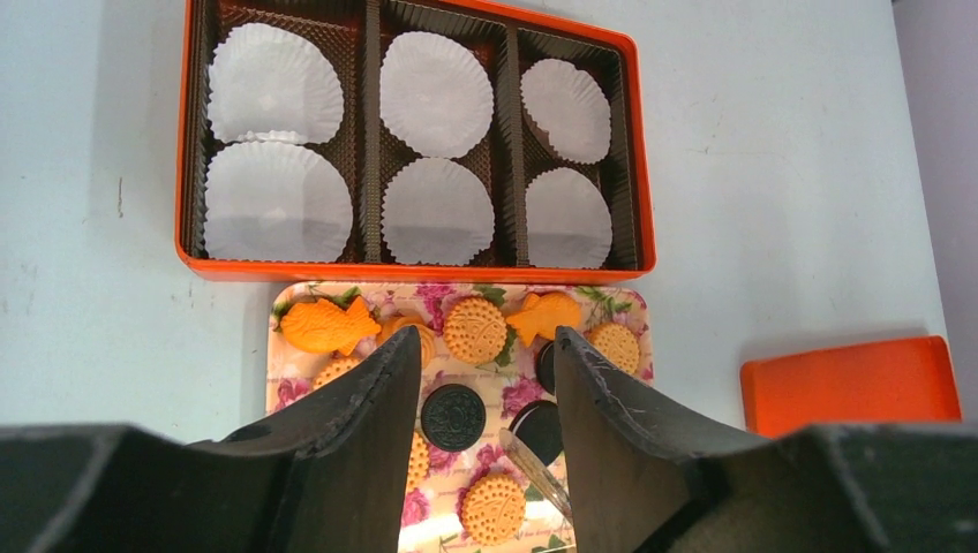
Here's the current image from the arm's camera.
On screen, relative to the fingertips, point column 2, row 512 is lower.
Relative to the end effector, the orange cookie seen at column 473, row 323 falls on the left.
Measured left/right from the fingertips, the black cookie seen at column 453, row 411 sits 2.4 cm to the left.
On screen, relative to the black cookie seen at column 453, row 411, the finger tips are higher.
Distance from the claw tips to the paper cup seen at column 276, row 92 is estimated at 27.9 cm.
